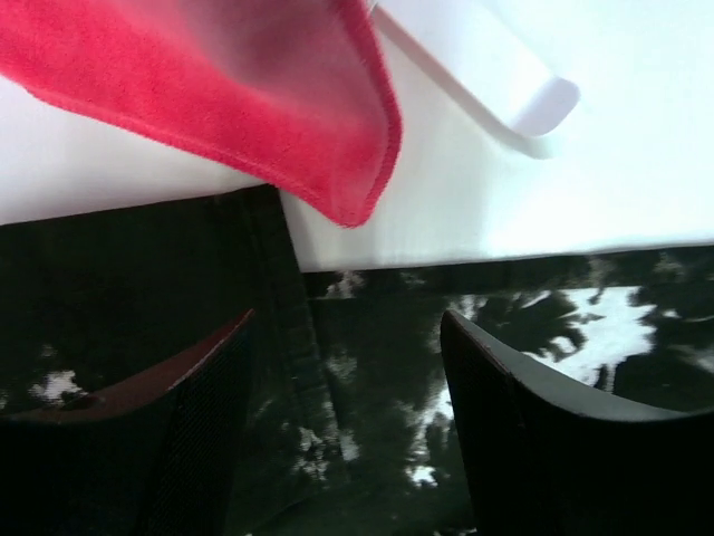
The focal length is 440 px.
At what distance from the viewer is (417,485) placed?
223 mm

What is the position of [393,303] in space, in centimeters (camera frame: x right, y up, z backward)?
(1.7, -1.6, -21.0)

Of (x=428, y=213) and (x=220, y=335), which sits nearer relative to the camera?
(x=220, y=335)

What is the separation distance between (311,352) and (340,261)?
0.152 ft

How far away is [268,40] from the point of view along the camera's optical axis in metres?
0.19

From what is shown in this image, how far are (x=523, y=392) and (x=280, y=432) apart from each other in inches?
6.41

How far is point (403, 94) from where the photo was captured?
0.20 m

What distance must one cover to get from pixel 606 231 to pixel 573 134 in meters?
0.05

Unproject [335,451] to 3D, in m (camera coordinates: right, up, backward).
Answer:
(-0.012, -0.092, -0.221)

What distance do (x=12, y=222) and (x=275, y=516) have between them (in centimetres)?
19.8

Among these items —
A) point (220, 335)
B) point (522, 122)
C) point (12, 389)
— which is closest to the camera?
point (220, 335)

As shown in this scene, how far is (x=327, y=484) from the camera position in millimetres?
224

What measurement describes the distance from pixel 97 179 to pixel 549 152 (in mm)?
213

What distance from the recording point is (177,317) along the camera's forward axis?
0.21m

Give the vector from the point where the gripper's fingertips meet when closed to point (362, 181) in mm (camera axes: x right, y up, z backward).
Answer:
(5, 58, -47)

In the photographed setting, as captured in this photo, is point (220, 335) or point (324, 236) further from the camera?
point (324, 236)

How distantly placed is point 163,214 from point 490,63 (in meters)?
0.16

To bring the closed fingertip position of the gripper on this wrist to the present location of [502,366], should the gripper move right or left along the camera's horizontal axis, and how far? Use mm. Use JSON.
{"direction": "right", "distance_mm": 36}

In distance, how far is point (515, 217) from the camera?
20.4 centimetres

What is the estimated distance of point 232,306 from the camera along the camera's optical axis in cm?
21.2

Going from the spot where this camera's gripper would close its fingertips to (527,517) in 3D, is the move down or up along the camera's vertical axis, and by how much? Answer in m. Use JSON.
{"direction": "down", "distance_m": 0.027}

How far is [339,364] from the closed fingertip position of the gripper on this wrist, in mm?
71

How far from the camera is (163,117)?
19.8 cm

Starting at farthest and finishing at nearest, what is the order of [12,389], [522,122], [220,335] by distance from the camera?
[12,389], [522,122], [220,335]

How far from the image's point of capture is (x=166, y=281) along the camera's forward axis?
0.21 metres

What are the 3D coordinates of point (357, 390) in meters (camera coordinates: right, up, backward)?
(0.000, -0.059, -0.215)
